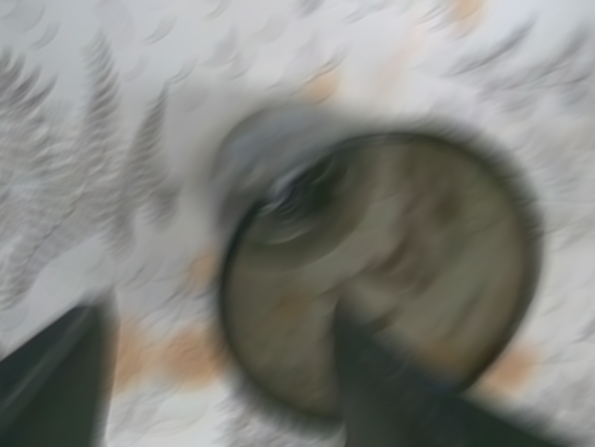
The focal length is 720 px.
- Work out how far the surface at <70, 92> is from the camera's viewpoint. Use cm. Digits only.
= 23.4
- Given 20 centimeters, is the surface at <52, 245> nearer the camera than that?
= No
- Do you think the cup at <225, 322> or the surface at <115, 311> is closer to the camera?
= cup at <225, 322>
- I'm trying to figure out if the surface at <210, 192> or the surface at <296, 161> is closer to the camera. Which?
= surface at <296, 161>
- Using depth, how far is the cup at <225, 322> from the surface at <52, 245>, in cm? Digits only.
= 10.5
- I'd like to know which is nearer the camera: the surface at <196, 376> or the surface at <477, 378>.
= surface at <477, 378>
